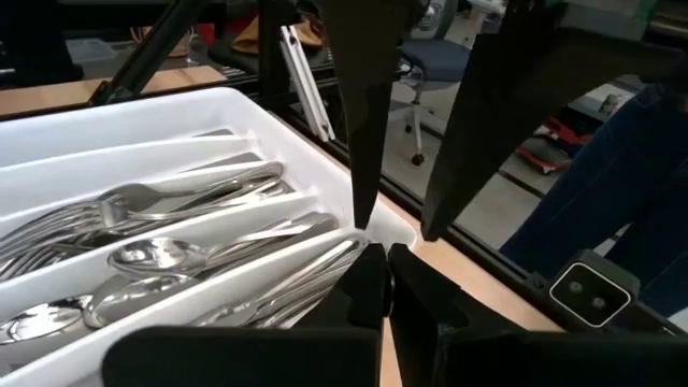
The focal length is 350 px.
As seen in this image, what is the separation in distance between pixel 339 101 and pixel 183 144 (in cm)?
28.6

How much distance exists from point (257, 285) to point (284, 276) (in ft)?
0.07

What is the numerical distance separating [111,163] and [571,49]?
34.6 cm

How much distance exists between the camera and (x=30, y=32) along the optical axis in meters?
0.58

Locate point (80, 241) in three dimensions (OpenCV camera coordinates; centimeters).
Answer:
(-17.8, 3.0, 22.9)

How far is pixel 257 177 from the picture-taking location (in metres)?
0.35

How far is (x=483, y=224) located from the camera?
5.223 ft

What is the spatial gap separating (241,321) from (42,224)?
0.15m

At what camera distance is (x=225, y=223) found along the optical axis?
0.27 metres

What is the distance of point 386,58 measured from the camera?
88 millimetres

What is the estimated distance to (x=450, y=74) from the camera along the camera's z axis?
171.6 cm

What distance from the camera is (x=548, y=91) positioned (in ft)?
0.29

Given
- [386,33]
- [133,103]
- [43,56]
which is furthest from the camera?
[43,56]

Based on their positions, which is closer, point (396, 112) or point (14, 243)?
point (14, 243)

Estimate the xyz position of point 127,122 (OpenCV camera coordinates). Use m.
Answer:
(-0.223, -0.076, 0.351)

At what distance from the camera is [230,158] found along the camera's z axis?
373mm

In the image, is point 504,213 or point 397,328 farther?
point 504,213

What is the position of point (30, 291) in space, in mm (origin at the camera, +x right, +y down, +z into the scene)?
(-184, 55, 200)

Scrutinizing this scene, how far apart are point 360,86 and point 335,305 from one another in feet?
0.19

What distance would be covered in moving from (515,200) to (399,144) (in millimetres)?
691

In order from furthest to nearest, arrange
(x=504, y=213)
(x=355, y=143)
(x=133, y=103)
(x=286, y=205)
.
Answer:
(x=504, y=213) > (x=133, y=103) > (x=286, y=205) > (x=355, y=143)

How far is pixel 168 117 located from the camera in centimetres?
37.7

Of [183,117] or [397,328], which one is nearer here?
[397,328]
